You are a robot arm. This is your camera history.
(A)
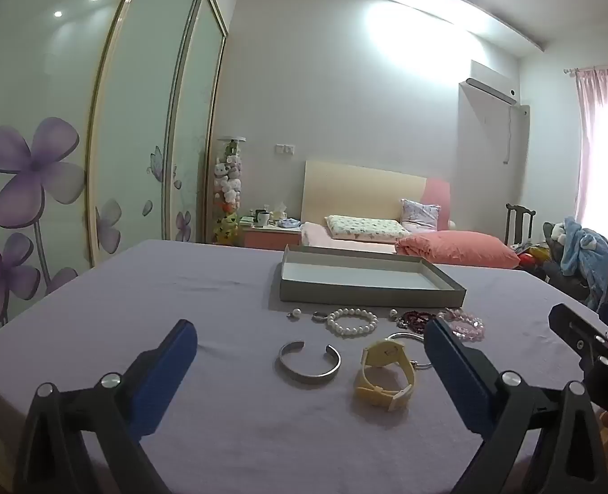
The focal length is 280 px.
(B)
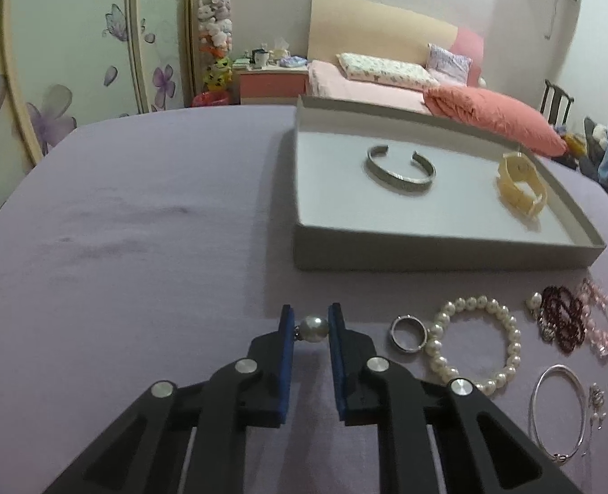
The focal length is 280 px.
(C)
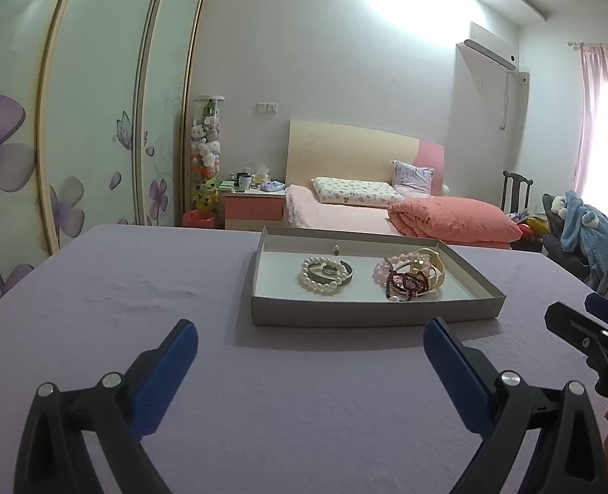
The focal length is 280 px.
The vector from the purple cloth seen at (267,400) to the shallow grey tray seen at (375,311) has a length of 14.4 cm.
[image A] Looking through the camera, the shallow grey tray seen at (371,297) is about 42.4 cm away.
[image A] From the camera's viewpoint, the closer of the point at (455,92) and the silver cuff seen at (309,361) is the silver cuff seen at (309,361).
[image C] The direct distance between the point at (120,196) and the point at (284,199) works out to 117.7 cm.
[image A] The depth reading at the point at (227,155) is 217.4 cm.
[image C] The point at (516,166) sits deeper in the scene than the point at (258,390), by 218.9 cm.
